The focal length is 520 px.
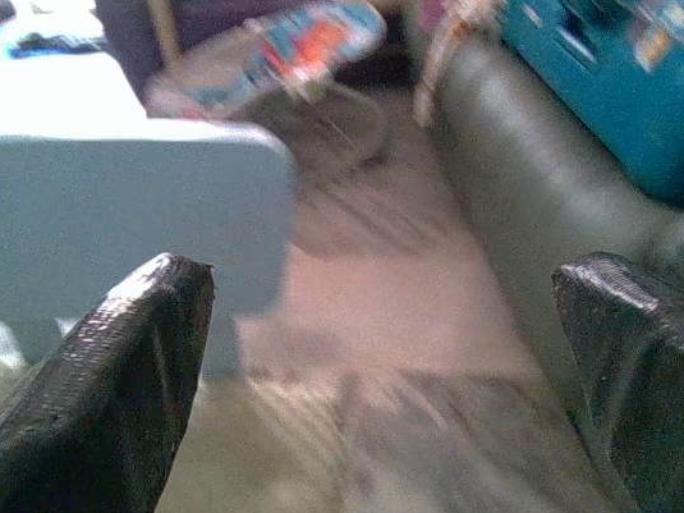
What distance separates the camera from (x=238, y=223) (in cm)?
46.5

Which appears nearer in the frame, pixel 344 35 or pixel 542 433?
pixel 542 433

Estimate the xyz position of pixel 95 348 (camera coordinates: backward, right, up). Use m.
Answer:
(-0.067, -0.031, -0.012)

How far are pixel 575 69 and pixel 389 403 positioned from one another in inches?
25.39

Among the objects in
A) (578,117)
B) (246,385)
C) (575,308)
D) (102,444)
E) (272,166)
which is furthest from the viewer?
(578,117)

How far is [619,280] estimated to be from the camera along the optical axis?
8.4cm

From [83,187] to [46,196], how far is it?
34mm

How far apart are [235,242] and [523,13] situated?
76.1 centimetres

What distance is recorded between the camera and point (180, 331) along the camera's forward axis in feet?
0.278

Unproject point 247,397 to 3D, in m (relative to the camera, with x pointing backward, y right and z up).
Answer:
(-0.528, -0.094, -0.141)

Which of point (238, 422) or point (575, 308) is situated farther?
point (238, 422)

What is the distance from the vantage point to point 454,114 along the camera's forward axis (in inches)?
43.16

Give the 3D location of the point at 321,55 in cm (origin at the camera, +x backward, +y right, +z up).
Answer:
(-141.2, -5.4, 55.0)

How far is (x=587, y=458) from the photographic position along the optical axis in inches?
34.93

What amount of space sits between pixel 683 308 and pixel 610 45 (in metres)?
0.758

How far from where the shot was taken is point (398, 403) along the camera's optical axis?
0.963m

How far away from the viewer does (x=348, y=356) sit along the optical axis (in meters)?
1.036

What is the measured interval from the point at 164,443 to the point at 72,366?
0.023 metres

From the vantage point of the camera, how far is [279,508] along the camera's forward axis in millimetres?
441

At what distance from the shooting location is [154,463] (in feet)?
0.252

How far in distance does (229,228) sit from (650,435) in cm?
42.2

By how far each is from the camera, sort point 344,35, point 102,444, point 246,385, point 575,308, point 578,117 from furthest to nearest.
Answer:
point 344,35, point 578,117, point 246,385, point 575,308, point 102,444

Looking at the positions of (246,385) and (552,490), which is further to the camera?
(552,490)
